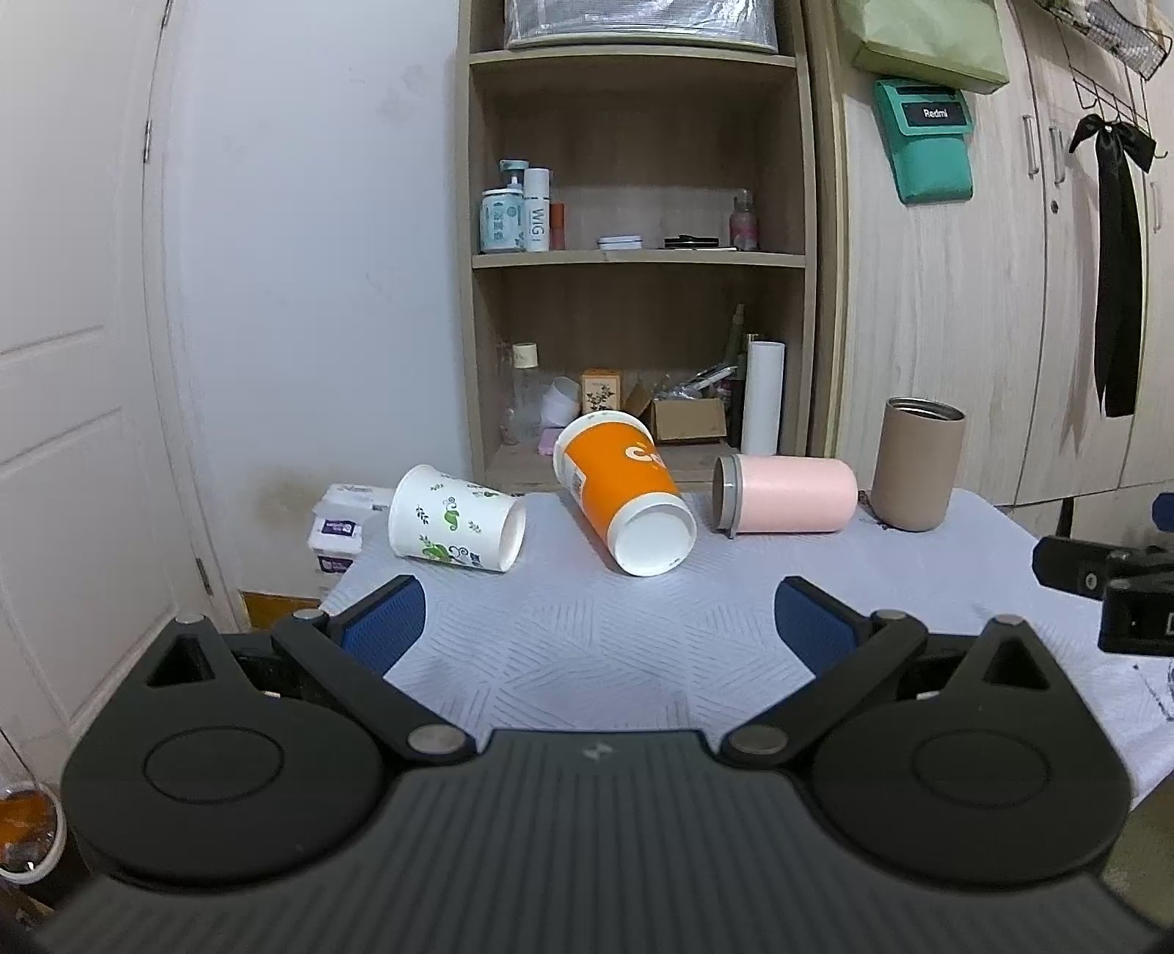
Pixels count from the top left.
- A vertical line starts at the photo's centre and slides sideways. To reach a side edge without ever crossing the tan tumbler, which way should it slide, right or left?
- left
- If this photo were rotated 180 degrees, which side of the white leaf-printed paper cup would the tan tumbler be on: left or right?
- left
